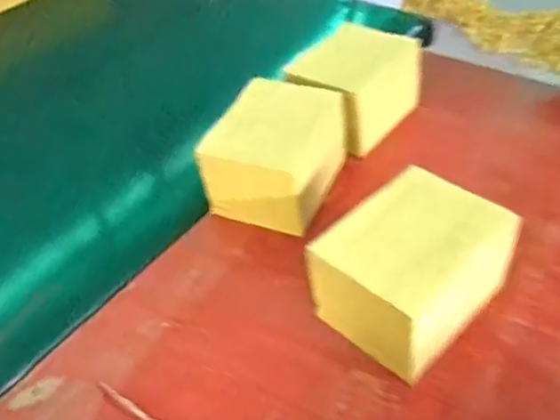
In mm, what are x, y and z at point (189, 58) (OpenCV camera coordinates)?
(-261, -439, 1688)

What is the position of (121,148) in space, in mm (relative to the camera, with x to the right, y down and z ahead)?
(-453, -176, 1665)

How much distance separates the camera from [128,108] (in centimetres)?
163.6

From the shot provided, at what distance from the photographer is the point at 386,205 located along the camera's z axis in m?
0.547

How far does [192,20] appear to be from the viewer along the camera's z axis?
164.4cm

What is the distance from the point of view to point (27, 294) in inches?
60.76

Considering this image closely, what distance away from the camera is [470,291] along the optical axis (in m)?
0.550

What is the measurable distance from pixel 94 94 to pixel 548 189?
1.192 metres

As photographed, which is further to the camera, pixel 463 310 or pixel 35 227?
pixel 35 227

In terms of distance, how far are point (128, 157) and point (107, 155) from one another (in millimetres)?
74

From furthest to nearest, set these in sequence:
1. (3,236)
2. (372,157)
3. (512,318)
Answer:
1. (3,236)
2. (372,157)
3. (512,318)

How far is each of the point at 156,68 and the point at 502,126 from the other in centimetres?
109.4

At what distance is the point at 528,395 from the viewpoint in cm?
52.6

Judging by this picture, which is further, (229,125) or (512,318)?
(229,125)

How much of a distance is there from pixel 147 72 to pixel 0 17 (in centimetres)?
45.9

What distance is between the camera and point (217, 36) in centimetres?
167.3

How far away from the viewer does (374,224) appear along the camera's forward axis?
1.749 feet

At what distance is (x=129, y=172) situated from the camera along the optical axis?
1717mm

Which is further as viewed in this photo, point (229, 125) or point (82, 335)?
point (229, 125)

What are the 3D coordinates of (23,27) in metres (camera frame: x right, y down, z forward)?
(-0.570, -0.406, 1.296)

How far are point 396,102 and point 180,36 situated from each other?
0.992 metres

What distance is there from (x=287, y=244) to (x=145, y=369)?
20.6cm

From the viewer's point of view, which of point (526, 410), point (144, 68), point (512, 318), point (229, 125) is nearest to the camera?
point (526, 410)
